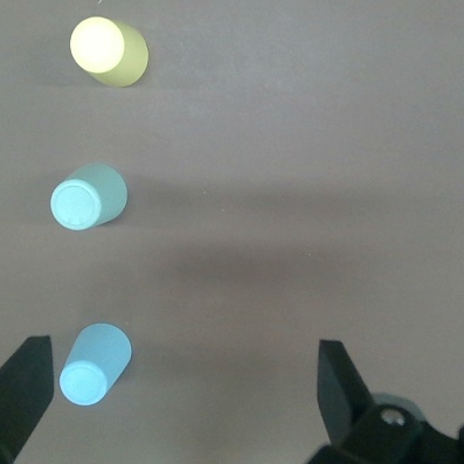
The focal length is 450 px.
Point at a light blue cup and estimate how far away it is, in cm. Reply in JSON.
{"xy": [97, 359], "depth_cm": 52.3}
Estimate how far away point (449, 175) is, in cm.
55.1
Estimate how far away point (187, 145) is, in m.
0.56
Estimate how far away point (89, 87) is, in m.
0.55
